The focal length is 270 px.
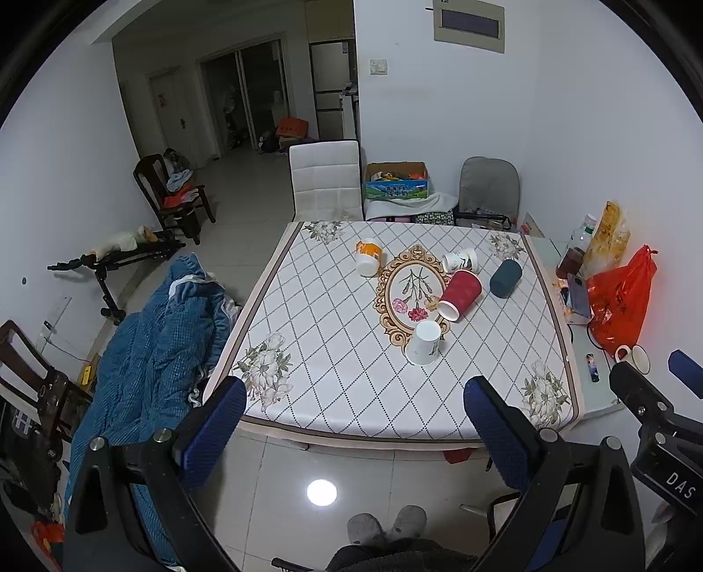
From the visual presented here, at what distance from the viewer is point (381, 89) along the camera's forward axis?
3.780ft

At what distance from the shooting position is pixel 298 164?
1422 millimetres

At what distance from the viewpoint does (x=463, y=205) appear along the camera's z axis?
1512 millimetres

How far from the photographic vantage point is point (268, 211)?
2.46 m

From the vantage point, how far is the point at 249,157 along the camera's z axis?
384.9 cm

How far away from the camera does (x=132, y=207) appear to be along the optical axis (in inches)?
68.78

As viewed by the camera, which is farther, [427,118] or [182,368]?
[427,118]

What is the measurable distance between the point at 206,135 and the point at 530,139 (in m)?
4.74

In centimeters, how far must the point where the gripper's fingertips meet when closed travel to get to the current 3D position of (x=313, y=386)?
43.8

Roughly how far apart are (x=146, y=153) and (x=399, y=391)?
4292 millimetres

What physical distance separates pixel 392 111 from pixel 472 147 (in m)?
0.53

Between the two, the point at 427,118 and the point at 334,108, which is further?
the point at 334,108

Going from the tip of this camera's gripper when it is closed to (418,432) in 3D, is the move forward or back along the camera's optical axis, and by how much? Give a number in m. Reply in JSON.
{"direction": "forward", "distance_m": 0.329}

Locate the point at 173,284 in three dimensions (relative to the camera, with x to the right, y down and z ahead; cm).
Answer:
(-80.6, -7.9, 100.5)

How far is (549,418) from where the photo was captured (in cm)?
42.3

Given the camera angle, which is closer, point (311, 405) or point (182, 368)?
point (311, 405)

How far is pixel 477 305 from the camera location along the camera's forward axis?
654 millimetres

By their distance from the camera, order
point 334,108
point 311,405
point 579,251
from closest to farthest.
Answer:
point 311,405, point 579,251, point 334,108

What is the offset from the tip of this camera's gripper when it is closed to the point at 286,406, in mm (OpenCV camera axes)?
(-135, 179, 376)

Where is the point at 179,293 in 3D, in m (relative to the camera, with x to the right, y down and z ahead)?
(-0.748, -0.038, 0.980)

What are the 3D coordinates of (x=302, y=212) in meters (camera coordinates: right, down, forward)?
(-0.316, -0.568, 1.608)

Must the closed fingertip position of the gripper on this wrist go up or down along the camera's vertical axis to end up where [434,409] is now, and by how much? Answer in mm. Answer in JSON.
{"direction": "down", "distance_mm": 180}

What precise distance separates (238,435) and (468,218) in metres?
1.75

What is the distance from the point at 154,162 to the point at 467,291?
2885 mm

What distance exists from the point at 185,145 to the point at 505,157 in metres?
4.62

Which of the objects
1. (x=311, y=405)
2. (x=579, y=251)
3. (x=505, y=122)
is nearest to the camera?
(x=311, y=405)

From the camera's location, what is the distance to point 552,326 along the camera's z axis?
1.906 ft
